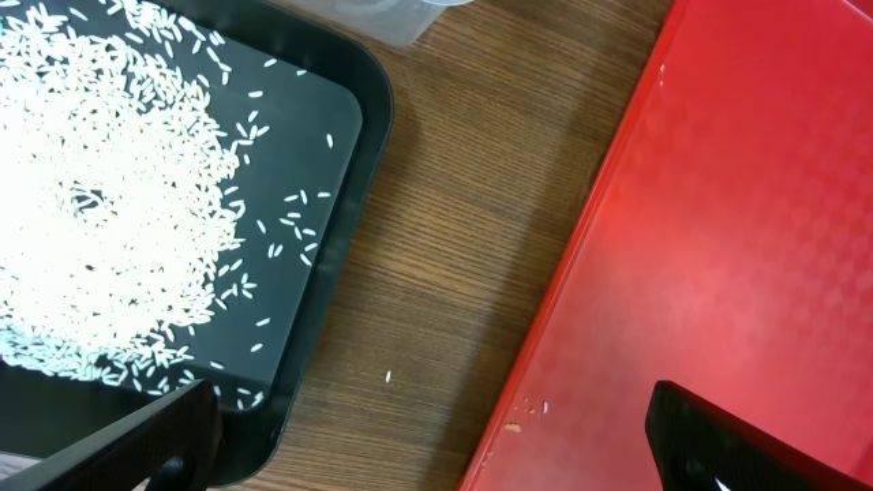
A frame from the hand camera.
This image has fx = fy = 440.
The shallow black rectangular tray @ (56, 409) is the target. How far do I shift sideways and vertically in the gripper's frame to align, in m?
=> It's 0.16 meters left and 0.07 meters down in the gripper's frame.
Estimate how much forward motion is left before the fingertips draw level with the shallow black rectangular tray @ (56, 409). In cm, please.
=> Roughly 7 centimeters ahead of the tips.
